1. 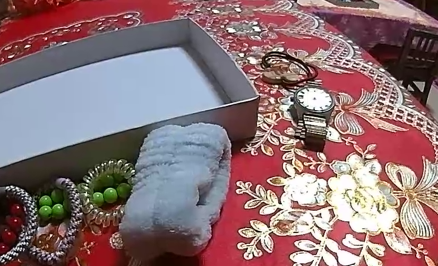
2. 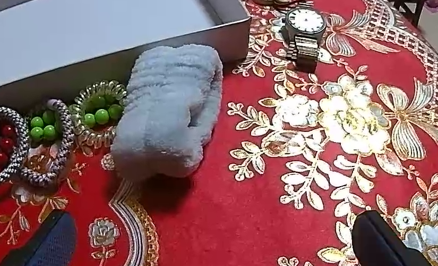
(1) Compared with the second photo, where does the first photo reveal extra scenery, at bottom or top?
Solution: Top.
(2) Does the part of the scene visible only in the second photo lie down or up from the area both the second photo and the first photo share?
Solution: Down.
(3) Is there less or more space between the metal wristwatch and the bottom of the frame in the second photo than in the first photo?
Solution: More.
